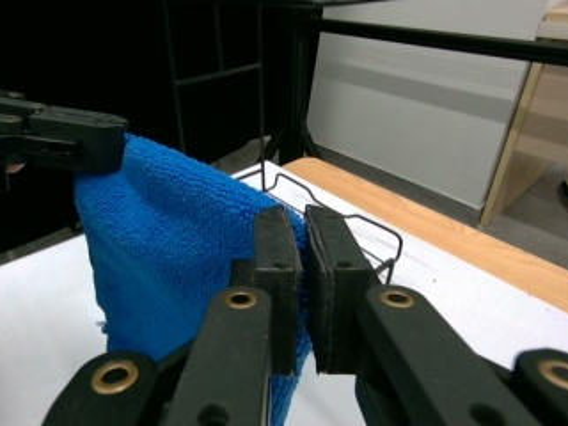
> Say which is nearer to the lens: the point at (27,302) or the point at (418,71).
the point at (27,302)
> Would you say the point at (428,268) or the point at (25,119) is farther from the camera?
the point at (428,268)
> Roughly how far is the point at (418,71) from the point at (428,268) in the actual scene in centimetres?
119.6 centimetres
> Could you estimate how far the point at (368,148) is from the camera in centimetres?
170.9 centimetres
